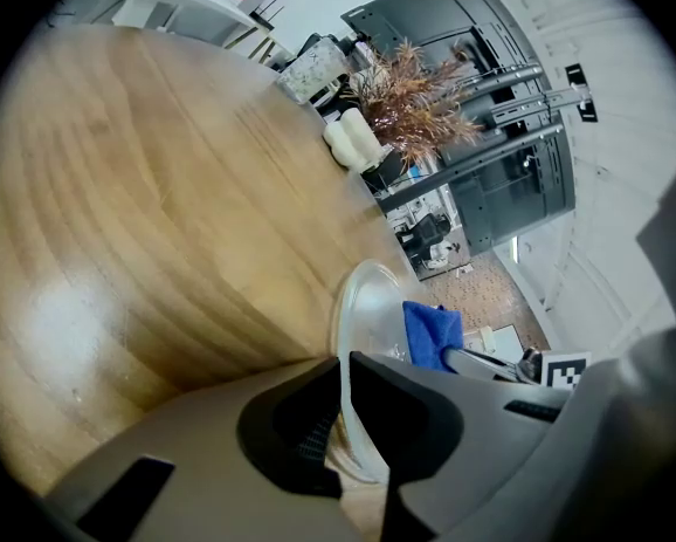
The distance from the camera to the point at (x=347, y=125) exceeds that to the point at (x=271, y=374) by 171 mm.
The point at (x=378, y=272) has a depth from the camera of 222 mm.
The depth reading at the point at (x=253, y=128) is 127 mm.
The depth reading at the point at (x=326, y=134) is 273 mm.
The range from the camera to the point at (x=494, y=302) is 3129 mm.
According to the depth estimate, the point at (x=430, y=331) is 222 mm from the camera.
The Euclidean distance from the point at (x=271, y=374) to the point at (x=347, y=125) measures 349 mm.
